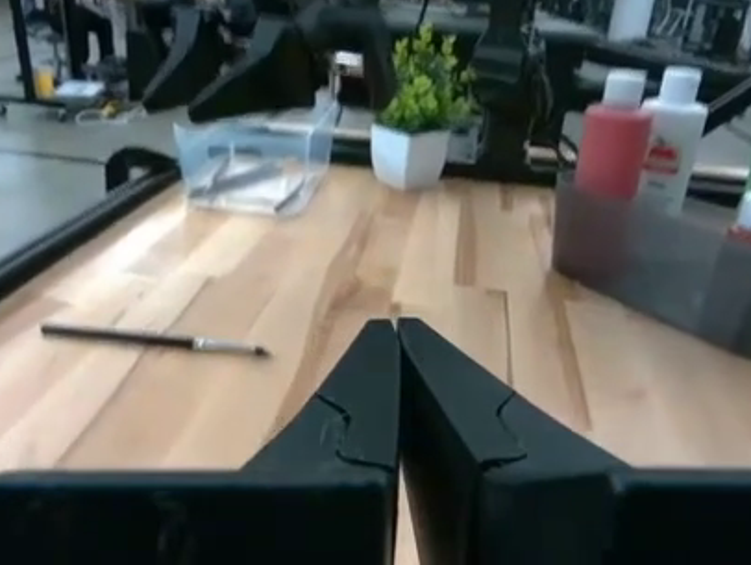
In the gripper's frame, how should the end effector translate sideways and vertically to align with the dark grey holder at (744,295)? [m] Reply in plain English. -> You'd move 0.259 m right and 0.117 m down.
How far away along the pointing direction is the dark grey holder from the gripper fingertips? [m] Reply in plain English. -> It's 0.264 m.
